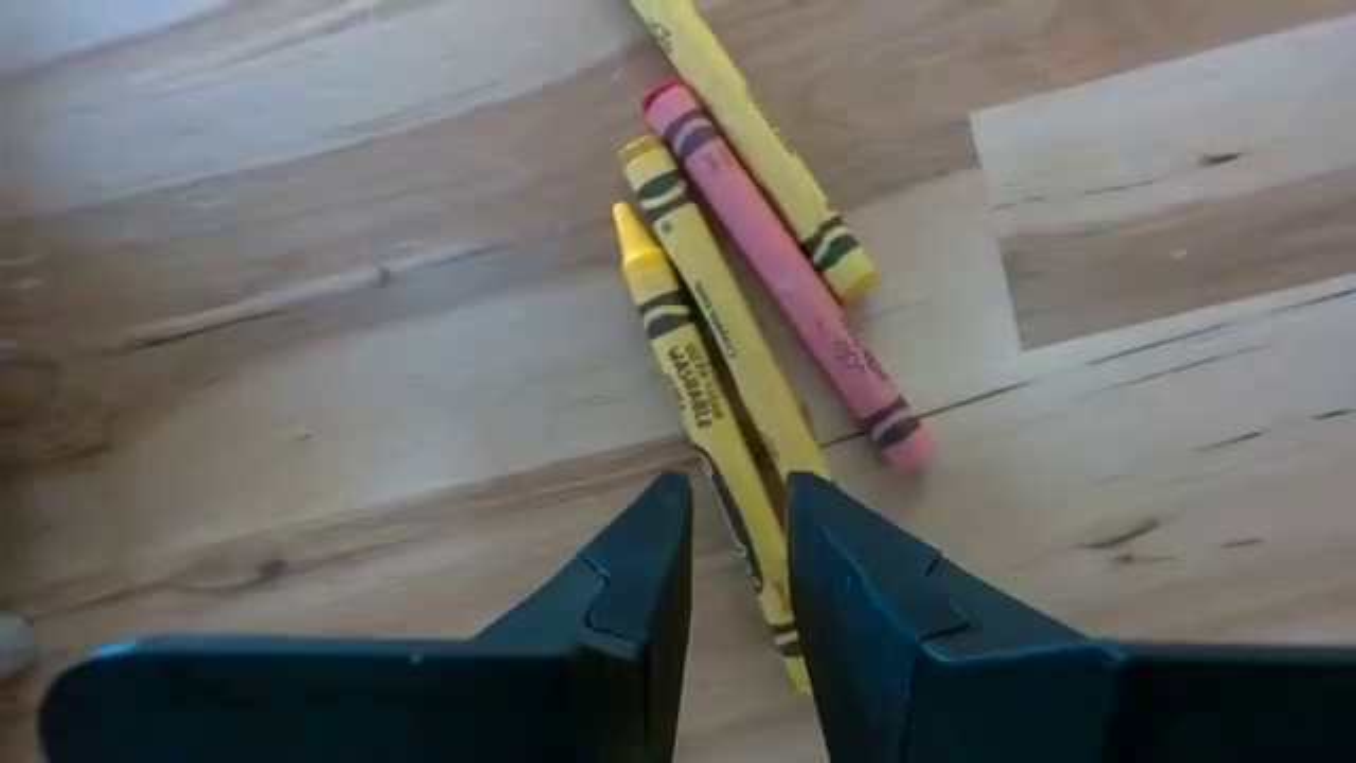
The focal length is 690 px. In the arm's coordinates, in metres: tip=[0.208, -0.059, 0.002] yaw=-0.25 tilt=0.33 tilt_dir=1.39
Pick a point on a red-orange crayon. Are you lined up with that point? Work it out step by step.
Red-orange crayon: pixel (778, 289)
Spot straight below the gripper: (742, 496)
Error right in the picture: about 0.006 m
Error up in the picture: about 0.036 m
Picture right, in the arm's axes = (cos(yaw), sin(yaw)) = (cos(-0.25), sin(-0.25)) = (0.969, -0.247)
Picture up, in the arm's axes = (-sin(yaw), cos(yaw)) = (0.247, 0.969)
Move = error right * picture right + error up * picture up = 0.006 * (0.969, -0.247) + 0.036 * (0.247, 0.969) = (0.015, 0.033) m
Goal = tip + move = (0.208, -0.059) + (0.015, 0.033) = (0.223, -0.026) m
Distance to move = sqrt(0.015^2 + 0.033^2) = 0.036 m
Lined up (within 0.02 m)? 0.036 >= 0.02, so no
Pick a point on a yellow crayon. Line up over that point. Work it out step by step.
Yellow crayon: pixel (696, 388)
Spot straight below the gripper: (742, 496)
Error right in the picture: about -0.008 m
Error up in the picture: about 0.019 m
Picture right, in the arm's axes = (cos(yaw), sin(yaw)) = (cos(-0.25), sin(-0.25)) = (0.969, -0.247)
Picture up, in the arm's axes = (-sin(yaw), cos(yaw)) = (0.247, 0.969)
Move = error right * picture right + error up * picture up = -0.008 * (0.969, -0.247) + 0.019 * (0.247, 0.969) = (-0.003, 0.020) m
Goal = tip + move = (0.208, -0.059) + (-0.003, 0.020) = (0.205, -0.039) m
Distance to move = sqrt((-0.003)^2 + 0.020^2) = 0.02022 m
Lined up already (within 0.02 m)? 0.02022 >= 0.02, so no
